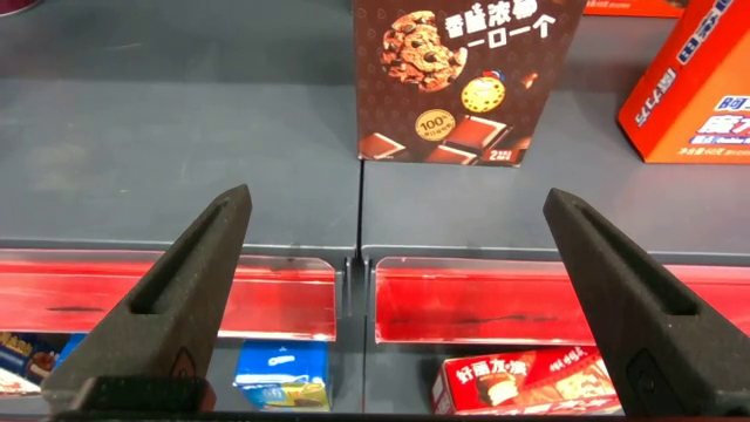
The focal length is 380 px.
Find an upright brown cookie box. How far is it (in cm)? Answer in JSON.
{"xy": [469, 76], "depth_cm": 17.9}
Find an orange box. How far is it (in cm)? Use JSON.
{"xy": [691, 82], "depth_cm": 19.4}
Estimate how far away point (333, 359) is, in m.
0.561
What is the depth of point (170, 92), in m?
0.260
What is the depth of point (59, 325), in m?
0.195
